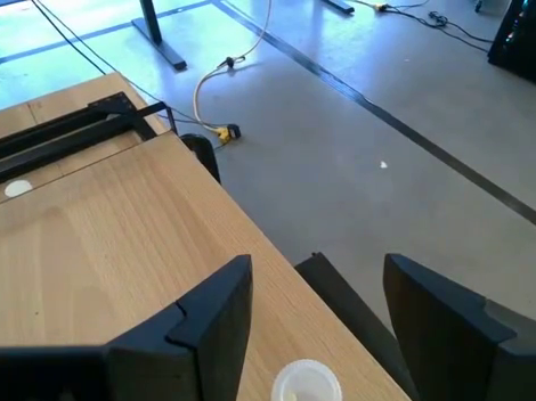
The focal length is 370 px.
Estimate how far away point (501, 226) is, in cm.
156.1
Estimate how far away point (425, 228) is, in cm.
155.1
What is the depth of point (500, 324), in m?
0.064
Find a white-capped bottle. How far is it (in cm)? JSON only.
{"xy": [305, 385], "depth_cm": 16.8}
